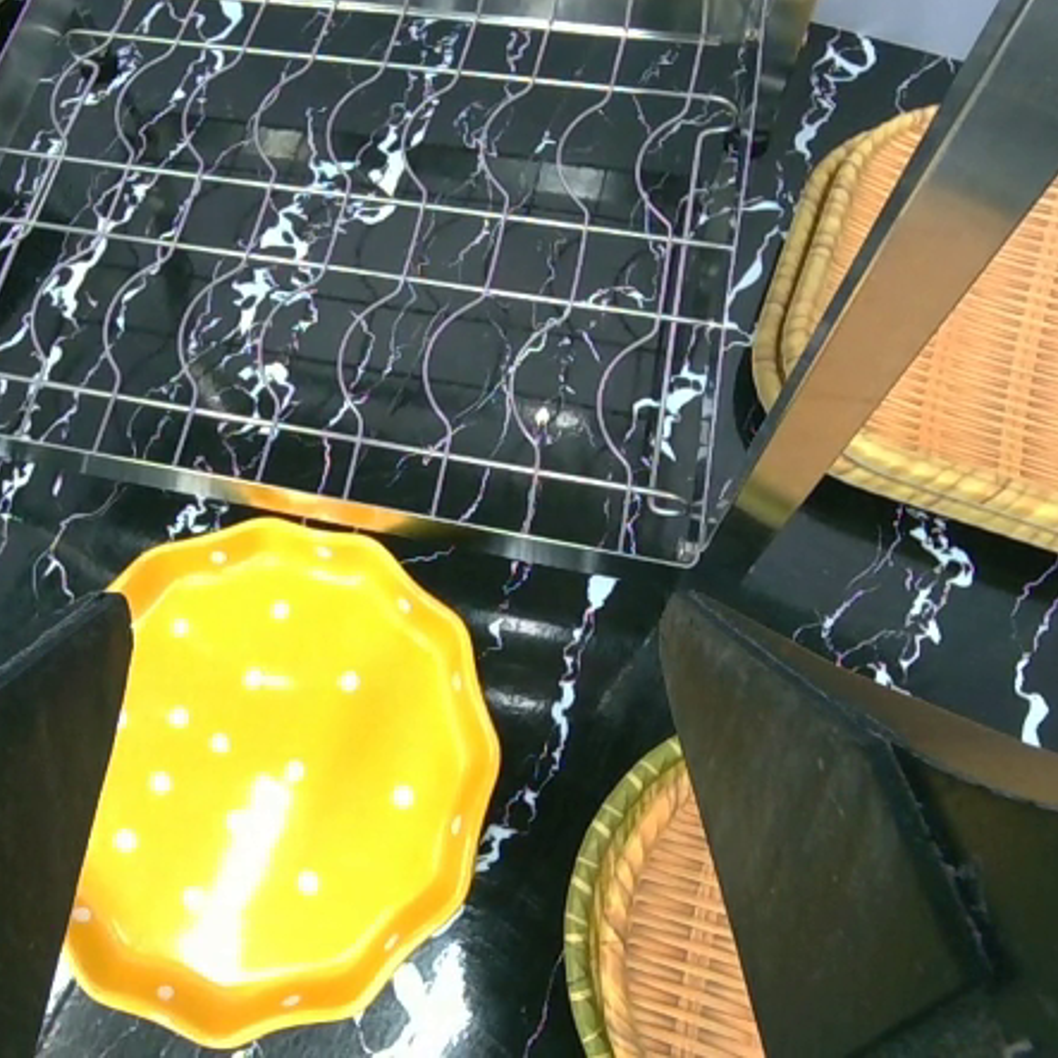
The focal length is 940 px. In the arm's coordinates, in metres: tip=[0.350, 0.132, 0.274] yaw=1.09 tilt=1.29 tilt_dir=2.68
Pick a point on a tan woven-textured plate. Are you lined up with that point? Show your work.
Tan woven-textured plate: pixel (1018, 431)
Where the gripper would land, going straight down: (459, 783)
Gap right in the image ≈ 0.239 m
Gap up in the image ≈ 0.135 m
Image right, in the arm's axes = (cos(yaw), sin(yaw)) = (cos(1.09), sin(1.09)) = (0.462, 0.887)
Image up, in the arm's axes = (-sin(yaw), cos(yaw)) = (-0.887, 0.462)
Move = gap right × image right + gap up × image up = 0.239 × (0.462, 0.887) + 0.135 × (-0.887, 0.462) = (-0.009, 0.274) m
Target = tip + move = (0.350, 0.132) + (-0.009, 0.274) = (0.341, 0.406) m
Distance to move = √((-0.009)² + 0.274²) = 0.274 m
Lined up (within 0.02 m)? 0.274 ≥ 0.02, so no
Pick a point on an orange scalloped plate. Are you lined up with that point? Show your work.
Orange scalloped plate: pixel (306, 765)
Where the gripper would land, going straight down: (459, 783)
Gap right in the image ≈ -0.061 m
Gap up in the image ≈ 0.009 m
Image right, in the arm's axes = (cos(yaw), sin(yaw)) = (cos(1.09), sin(1.09)) = (0.462, 0.887)
Image up, in the arm's axes = (-sin(yaw), cos(yaw)) = (-0.887, 0.462)
Move = gap right × image right + gap up × image up = -0.061 × (0.462, 0.887) + 0.009 × (-0.887, 0.462) = (-0.036, -0.050) m
Target = tip + move = (0.350, 0.132) + (-0.036, -0.050) = (0.314, 0.082) m
Distance to move = √((-0.036)² + (-0.050)²) = 0.062 m
Lined up (within 0.02 m)? 0.062 ≥ 0.02, so no
